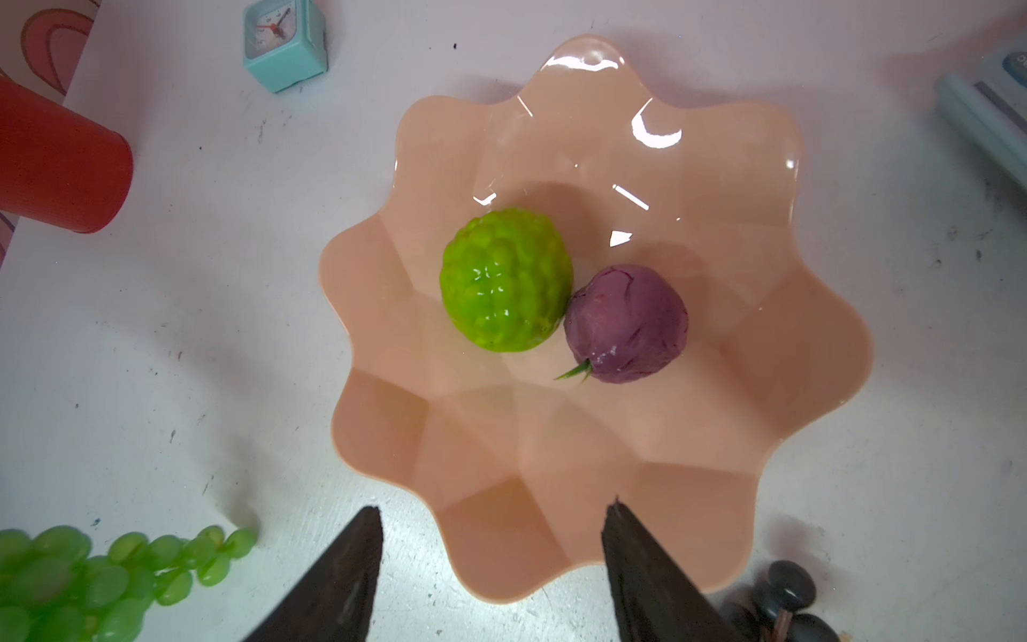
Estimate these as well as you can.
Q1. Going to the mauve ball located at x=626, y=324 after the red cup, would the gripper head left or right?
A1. Right.

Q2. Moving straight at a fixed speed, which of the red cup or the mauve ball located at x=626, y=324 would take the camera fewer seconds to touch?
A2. The mauve ball.

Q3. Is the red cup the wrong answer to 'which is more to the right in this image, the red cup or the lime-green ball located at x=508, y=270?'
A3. Yes.

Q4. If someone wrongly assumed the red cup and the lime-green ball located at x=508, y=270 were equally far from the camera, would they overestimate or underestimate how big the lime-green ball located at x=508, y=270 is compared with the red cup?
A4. Overestimate.

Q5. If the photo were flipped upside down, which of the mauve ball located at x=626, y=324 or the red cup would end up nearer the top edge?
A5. The mauve ball.

